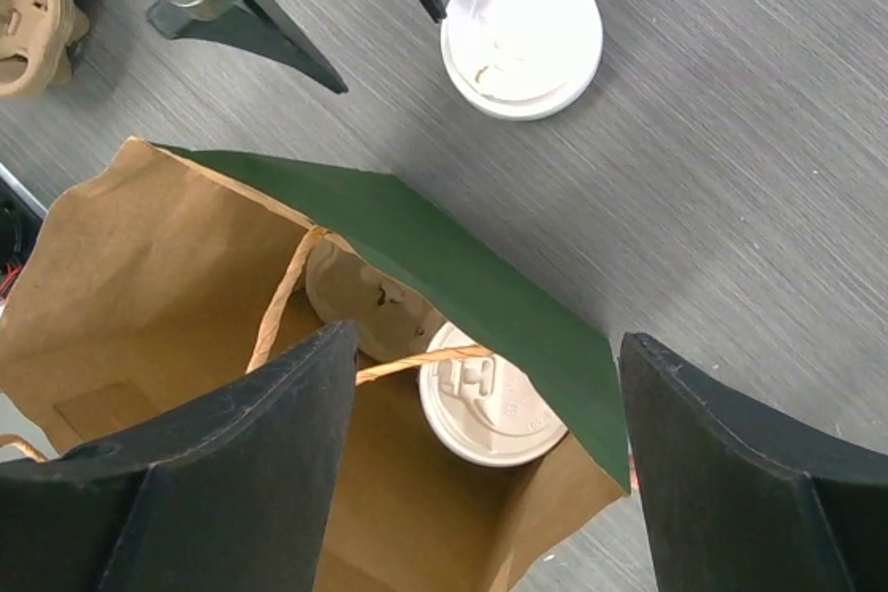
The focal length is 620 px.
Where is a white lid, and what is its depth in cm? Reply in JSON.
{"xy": [520, 35], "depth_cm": 33.8}
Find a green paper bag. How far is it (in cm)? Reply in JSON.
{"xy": [151, 281], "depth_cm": 28.5}
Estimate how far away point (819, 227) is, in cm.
43.1
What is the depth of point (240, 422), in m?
0.085
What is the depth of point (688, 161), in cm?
44.1
